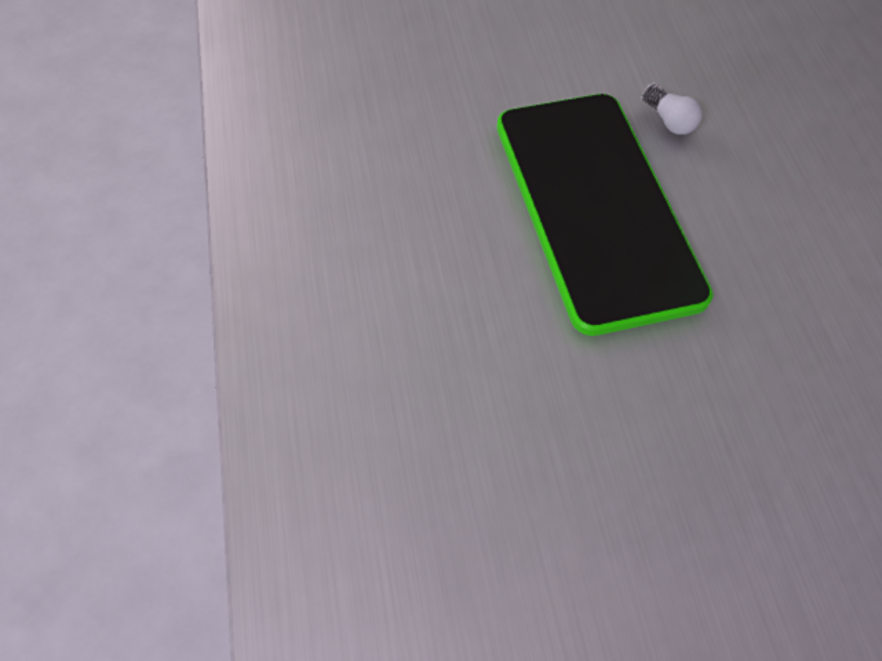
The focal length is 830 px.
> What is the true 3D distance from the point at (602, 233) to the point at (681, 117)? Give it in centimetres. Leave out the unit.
8.9
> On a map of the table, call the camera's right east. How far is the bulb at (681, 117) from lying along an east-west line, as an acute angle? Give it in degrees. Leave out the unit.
48
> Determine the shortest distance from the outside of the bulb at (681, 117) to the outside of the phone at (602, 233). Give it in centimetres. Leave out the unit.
1.2
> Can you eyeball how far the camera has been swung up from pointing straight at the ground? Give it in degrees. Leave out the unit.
31
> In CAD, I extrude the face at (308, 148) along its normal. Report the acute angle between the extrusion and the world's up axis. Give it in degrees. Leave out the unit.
0
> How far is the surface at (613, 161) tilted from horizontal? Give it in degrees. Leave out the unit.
0
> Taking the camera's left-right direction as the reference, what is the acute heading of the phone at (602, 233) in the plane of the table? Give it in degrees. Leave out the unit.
76
